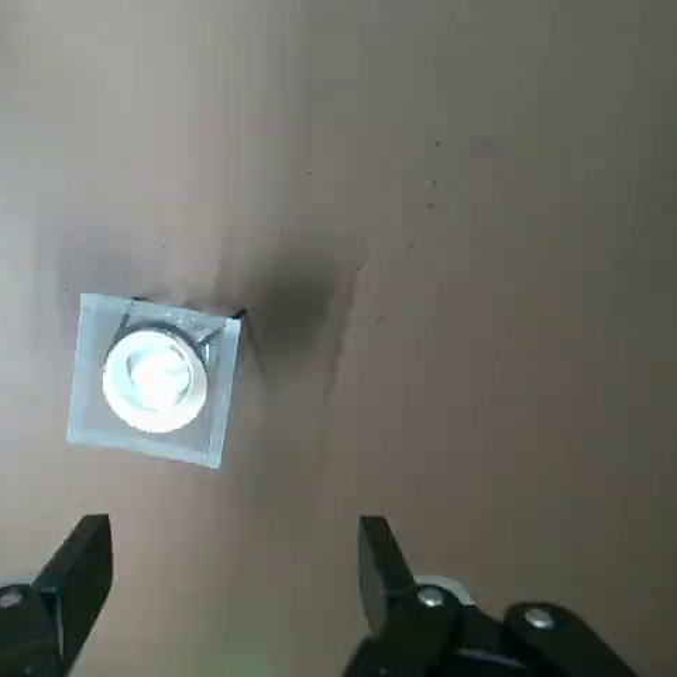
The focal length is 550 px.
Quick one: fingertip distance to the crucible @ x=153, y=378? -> 28 cm
